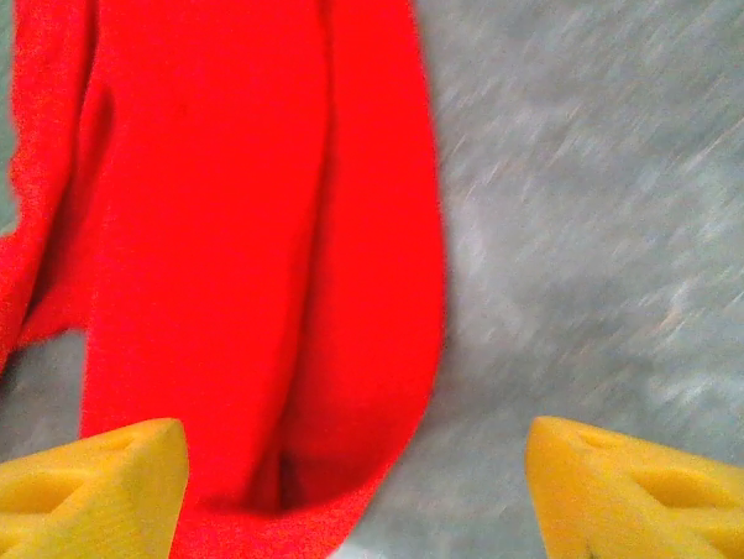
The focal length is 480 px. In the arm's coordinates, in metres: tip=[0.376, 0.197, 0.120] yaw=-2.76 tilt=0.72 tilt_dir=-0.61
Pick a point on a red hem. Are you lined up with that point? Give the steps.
Red hem: at (324, 435)
Going straight down, the gripper lands at: (470, 382)
Error right in the picture ≈ -0.059 m
Error up in the picture ≈ -0.024 m
Picture right, in the arm's axes = (cos(yaw), sin(yaw)) = (cos(-2.76), sin(-2.76)) = (-0.928, -0.372)
Picture up, in the arm's axes = (-sin(yaw), cos(yaw)) = (0.372, -0.928)
Move = error right · picture right + error up · picture up = -0.059 · (-0.928, -0.372) + (-0.024) · (0.372, -0.928) = (0.046, 0.044) m
New position = tip + move = (0.376, 0.197) + (0.046, 0.044) = (0.422, 0.241) m
Distance to move = √(0.046² + 0.044²) = 0.064 m
Lined up (within 0.02 m)? 0.064 ≥ 0.02, so no
